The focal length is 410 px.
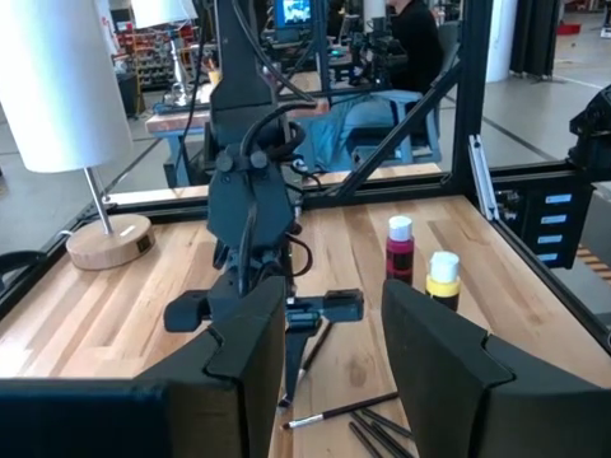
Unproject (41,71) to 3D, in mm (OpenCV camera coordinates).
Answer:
(-336, -200, 515)

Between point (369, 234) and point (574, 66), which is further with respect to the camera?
point (574, 66)

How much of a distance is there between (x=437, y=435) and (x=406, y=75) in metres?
1.88

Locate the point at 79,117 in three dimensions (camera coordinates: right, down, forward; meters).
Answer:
(-0.309, -0.152, 0.555)

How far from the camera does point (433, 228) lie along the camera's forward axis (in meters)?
0.67

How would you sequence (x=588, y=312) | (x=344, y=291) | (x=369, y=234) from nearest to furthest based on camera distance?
(x=344, y=291) → (x=588, y=312) → (x=369, y=234)

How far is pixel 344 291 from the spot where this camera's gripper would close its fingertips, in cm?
25.3

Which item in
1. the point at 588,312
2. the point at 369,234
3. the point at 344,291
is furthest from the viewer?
the point at 369,234

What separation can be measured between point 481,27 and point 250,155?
1.734 feet

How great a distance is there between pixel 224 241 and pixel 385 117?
176.3 centimetres

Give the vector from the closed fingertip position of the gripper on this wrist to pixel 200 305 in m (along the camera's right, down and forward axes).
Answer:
(-0.104, 0.050, 0.263)

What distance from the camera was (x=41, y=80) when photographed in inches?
20.45

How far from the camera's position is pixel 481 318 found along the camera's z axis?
0.47m

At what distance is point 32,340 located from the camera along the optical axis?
512 mm

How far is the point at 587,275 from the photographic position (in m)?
1.89

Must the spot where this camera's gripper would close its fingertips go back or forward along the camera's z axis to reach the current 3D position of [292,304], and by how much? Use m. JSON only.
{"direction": "forward", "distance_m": 0.258}

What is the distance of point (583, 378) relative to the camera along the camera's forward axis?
0.39 m

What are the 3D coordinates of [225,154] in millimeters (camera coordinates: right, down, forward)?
(-57, -53, 292)

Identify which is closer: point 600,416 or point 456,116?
point 600,416

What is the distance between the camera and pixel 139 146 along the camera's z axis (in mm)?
4245

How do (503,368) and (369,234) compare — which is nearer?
(503,368)

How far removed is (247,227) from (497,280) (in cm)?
38.2

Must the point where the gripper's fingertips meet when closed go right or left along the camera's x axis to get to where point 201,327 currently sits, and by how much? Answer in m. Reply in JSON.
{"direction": "left", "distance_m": 0.130}

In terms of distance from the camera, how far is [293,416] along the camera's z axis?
379mm

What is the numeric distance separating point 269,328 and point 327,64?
1808mm

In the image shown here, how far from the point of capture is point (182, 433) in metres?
0.04

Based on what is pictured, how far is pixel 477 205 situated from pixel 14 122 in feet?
2.39
